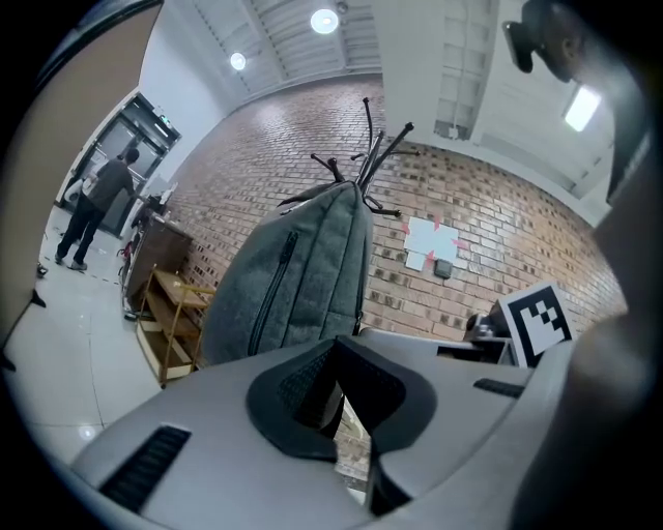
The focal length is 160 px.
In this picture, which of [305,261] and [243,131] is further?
[243,131]

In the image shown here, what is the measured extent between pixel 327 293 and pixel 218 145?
3558mm

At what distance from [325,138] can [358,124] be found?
36.7 cm

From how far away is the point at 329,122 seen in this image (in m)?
1.360

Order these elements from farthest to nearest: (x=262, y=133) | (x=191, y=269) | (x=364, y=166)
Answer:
(x=262, y=133) > (x=191, y=269) > (x=364, y=166)

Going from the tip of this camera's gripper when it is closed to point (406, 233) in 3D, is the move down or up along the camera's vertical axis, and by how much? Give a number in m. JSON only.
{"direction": "up", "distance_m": 0.217}

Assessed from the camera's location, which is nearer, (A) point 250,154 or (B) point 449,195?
(B) point 449,195

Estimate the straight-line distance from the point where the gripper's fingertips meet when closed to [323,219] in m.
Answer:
0.140

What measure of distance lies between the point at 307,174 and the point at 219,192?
1.106 metres

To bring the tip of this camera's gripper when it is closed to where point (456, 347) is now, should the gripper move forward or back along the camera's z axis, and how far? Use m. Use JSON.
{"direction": "back", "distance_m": 0.024}

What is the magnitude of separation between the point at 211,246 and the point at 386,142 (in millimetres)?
1747

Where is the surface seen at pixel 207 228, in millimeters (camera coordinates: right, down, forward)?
(-1232, -347, 1291)

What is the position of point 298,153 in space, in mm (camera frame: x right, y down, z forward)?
(-312, -1029, 1275)

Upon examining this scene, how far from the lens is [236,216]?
3.968 feet

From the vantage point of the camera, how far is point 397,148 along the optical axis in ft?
3.338

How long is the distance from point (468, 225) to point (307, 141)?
5.120 ft

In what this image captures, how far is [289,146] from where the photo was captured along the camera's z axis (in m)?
1.362

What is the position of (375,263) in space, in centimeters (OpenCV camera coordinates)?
(22.9, 0.1, 80.6)

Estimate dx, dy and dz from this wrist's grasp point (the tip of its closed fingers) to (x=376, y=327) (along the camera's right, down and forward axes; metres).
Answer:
(0.205, 0.256, 0.592)

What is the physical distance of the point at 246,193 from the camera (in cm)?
128.3

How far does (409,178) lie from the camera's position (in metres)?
0.905

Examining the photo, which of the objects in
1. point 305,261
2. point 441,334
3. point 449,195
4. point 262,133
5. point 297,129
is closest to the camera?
point 305,261

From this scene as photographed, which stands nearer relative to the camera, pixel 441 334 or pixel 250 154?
pixel 441 334

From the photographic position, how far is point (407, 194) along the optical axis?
2.870ft

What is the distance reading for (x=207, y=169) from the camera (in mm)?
1788

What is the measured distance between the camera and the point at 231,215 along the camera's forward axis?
4.056 ft

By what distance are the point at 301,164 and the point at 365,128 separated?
703mm
